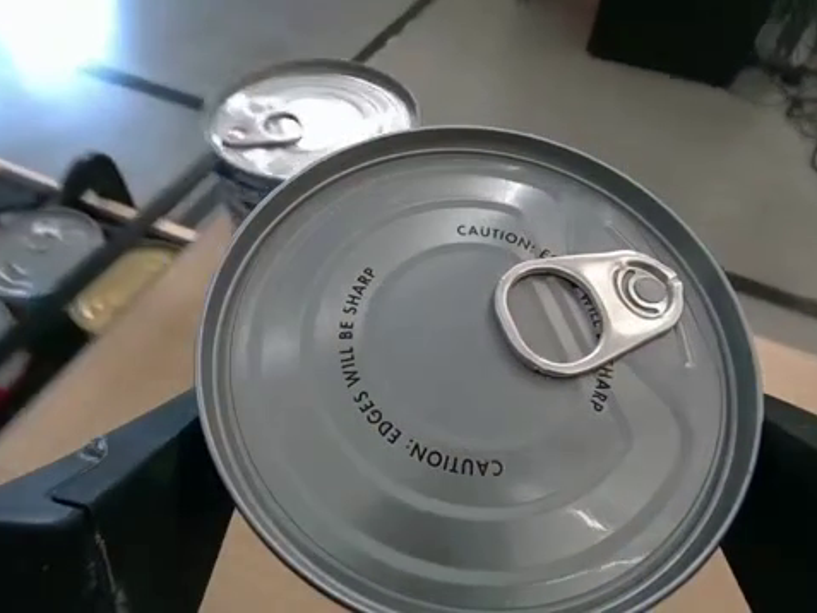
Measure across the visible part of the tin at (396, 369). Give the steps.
Physical size ≈ 8.5 cm
Edges: (197, 369), (756, 369)
Apparent size = 756 - 197 = 559 px
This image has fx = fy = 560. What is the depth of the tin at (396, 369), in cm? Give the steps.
Distance = focal length * physical size / apparent size = 560 * 8.5 / 559 = 8.5 cm
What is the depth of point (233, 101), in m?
0.233
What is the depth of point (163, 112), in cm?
203.9
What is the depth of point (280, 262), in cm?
9.1
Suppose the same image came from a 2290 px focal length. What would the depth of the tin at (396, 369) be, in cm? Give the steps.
Distance = focal length * physical size / apparent size = 2290 * 8.5 / 559 = 34.8 cm
